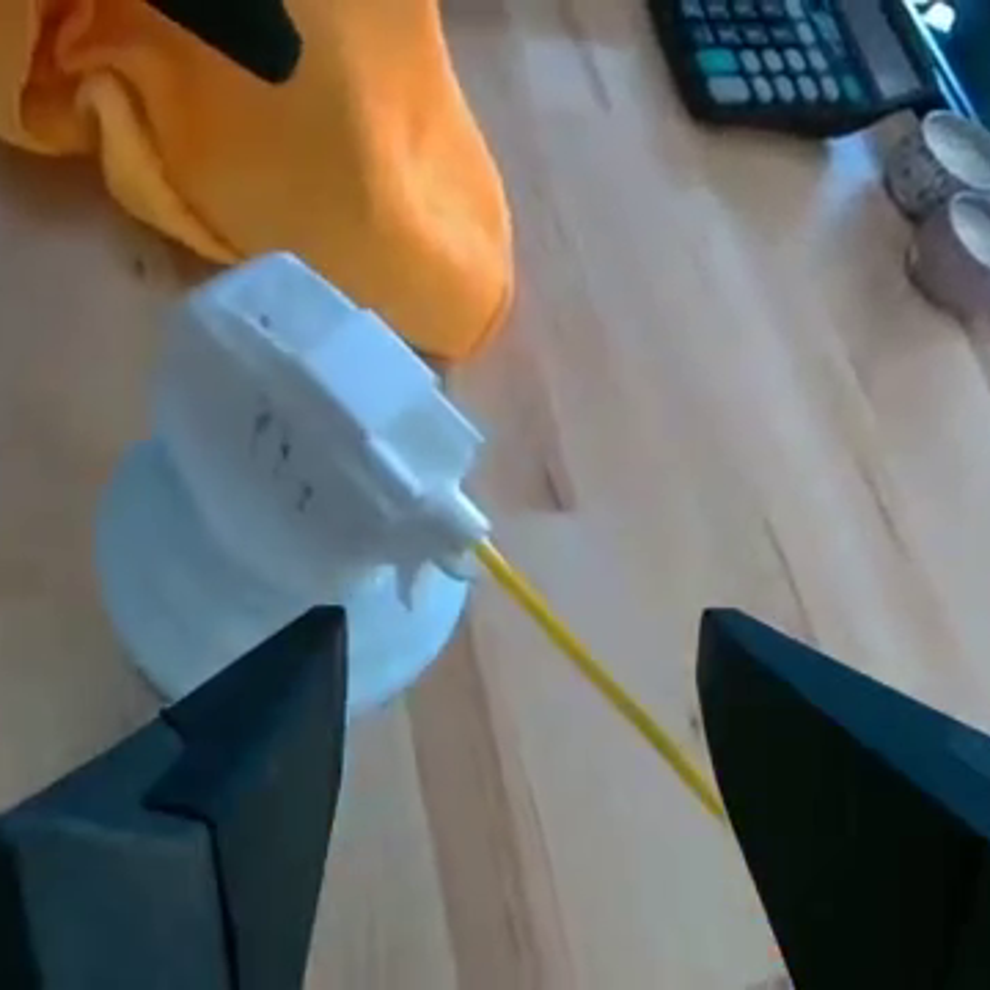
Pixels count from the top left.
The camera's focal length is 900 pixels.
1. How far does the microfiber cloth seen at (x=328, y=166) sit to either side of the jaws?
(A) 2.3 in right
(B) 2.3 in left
(B)
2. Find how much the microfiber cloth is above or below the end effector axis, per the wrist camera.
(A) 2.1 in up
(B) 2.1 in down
(A)
